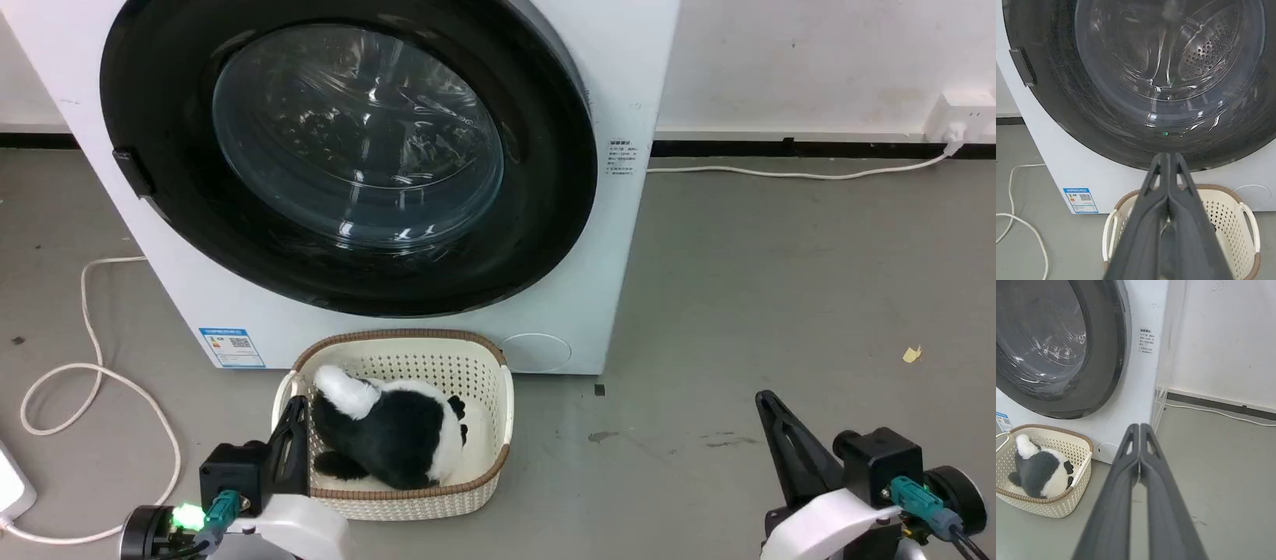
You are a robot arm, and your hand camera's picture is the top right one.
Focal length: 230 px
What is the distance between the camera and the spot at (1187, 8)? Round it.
0.37 m.

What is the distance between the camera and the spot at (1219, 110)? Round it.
0.43 m.

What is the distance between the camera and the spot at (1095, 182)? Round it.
0.60 m.

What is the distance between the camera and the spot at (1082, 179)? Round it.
0.60 m.

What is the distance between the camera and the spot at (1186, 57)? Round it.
0.42 m.

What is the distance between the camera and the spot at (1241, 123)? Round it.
0.40 m.

